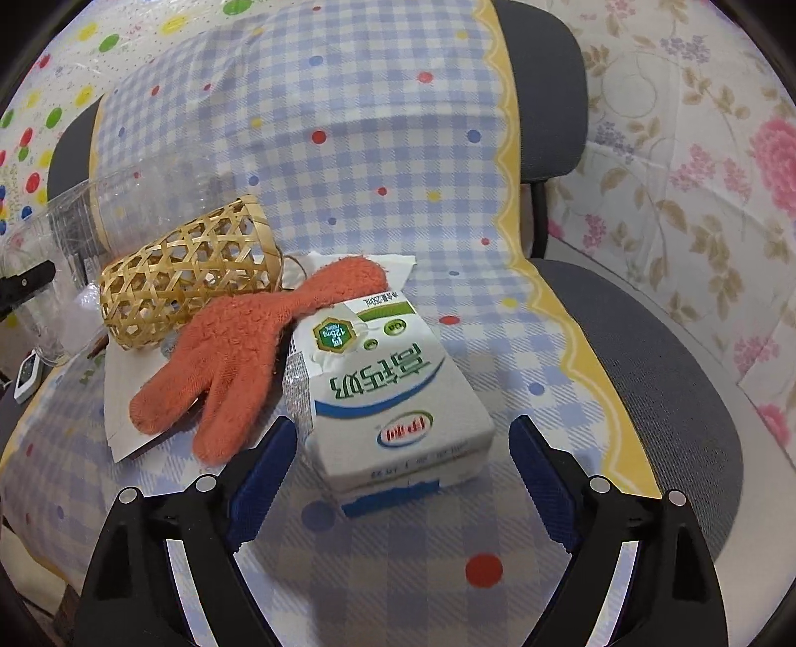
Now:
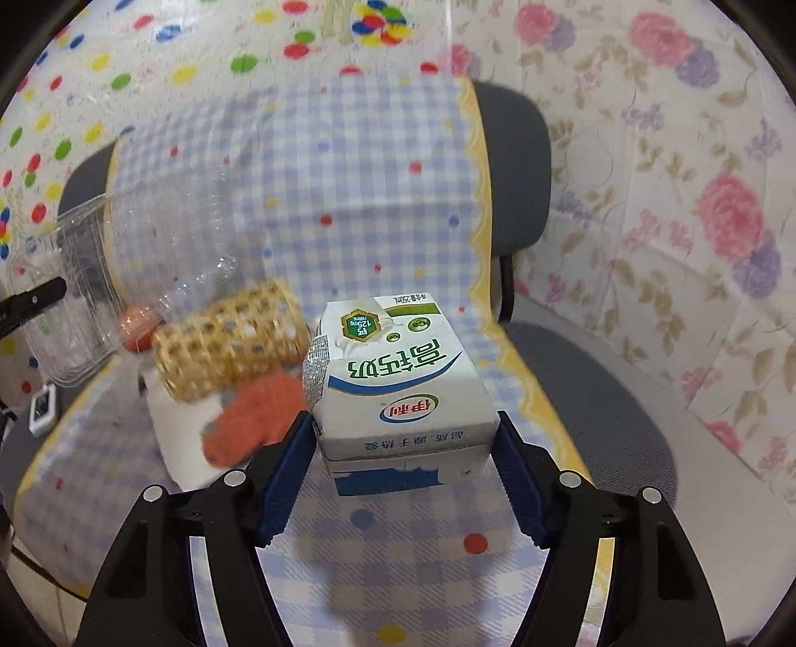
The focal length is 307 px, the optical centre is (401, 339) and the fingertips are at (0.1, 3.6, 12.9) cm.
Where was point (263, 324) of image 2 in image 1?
[220, 247]
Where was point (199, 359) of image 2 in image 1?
[143, 297]
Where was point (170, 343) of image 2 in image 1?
[113, 280]
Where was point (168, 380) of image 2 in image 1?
[111, 325]
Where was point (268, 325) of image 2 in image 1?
[228, 249]
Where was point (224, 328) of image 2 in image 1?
[172, 257]
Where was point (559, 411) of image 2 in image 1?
[610, 372]
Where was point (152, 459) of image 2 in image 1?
[97, 415]
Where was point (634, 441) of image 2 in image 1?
[699, 420]
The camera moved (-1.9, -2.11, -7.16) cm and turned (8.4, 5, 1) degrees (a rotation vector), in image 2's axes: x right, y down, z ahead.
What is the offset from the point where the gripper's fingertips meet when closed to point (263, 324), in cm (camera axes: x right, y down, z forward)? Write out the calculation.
In image 1: (220, 247)
Lens distortion: too large to triangulate
Depth: about 23.3 cm
Right of the camera: about -11.3 cm
Down from the camera: about -1.2 cm
From the fingertips = (right, down, depth) - fingertips = (-11.3, -1.2, 23.3) - (0.1, 3.6, 12.9) = (-11.4, -4.8, 10.4) cm
If I closed now, would that point be between the fingertips? no
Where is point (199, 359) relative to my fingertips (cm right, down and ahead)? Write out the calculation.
In image 1: (143, 297)
Lens distortion: too large to triangulate
Depth: about 20.5 cm
Right of the camera: about -16.1 cm
Down from the camera: about 1.6 cm
From the fingertips = (right, down, depth) - fingertips = (-16.1, 1.6, 20.5) - (0.1, 3.6, 12.9) = (-16.2, -2.0, 7.6) cm
If I closed now, would that point be between the fingertips? no
